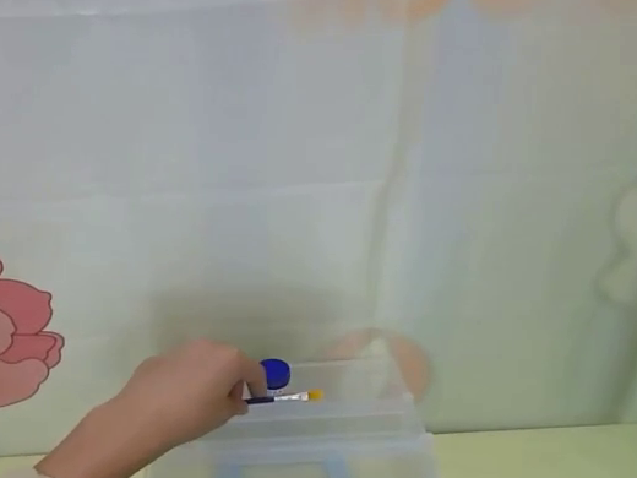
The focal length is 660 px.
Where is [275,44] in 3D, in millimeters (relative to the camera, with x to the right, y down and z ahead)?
(-32, -157, 485)

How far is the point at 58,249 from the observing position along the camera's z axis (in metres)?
0.534

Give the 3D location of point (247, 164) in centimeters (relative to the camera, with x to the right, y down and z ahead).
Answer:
(-5.8, -6.7, 52.8)

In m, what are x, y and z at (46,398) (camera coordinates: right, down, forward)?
(-0.272, 0.178, 0.624)

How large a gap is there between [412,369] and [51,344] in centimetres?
36.6

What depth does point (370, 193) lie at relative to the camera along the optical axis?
1.886 feet

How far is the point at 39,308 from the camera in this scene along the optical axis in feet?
1.846

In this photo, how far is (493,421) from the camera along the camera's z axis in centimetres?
75.0

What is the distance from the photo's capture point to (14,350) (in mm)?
583

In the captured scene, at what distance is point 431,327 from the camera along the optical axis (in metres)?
0.674

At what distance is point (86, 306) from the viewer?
0.572 m

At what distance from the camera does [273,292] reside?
608 millimetres

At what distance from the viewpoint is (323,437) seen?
682mm
